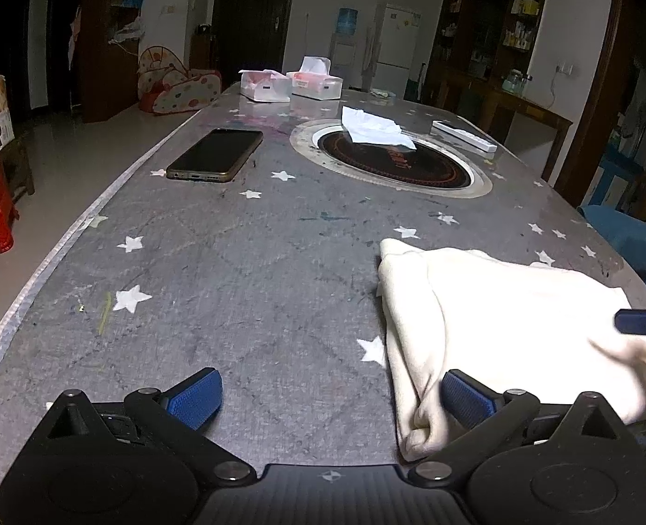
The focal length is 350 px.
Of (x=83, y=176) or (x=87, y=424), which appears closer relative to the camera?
(x=87, y=424)

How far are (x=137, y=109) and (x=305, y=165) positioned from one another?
3.61 metres

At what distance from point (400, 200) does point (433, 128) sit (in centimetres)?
44.3

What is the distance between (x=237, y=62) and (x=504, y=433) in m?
4.83

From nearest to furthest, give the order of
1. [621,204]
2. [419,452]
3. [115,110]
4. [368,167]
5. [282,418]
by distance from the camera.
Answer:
[419,452], [282,418], [368,167], [621,204], [115,110]

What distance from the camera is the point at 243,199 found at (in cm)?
30.9

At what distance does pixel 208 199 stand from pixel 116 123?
3.21 meters

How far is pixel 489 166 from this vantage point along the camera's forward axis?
54.5 cm

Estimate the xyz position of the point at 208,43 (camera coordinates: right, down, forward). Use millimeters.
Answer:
(-1359, -2625, 3345)

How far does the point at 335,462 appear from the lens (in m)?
0.13

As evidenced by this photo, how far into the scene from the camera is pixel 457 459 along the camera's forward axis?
0.199ft

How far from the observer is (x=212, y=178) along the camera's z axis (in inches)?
13.05

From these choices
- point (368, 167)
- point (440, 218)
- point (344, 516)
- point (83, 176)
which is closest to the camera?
point (344, 516)

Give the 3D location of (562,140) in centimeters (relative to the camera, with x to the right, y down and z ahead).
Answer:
(170.9, -92.5, 194.6)

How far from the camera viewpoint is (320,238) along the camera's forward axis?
0.27m

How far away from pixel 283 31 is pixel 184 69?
1485mm

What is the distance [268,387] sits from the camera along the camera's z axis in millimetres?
161

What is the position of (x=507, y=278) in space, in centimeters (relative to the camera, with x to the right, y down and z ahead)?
(12.6, 0.9, 21.2)

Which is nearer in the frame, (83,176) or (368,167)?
(368,167)

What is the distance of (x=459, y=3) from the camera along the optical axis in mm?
3214

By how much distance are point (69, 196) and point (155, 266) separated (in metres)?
1.88

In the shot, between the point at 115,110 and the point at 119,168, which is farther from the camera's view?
the point at 115,110

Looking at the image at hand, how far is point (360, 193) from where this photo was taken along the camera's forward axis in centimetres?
35.1
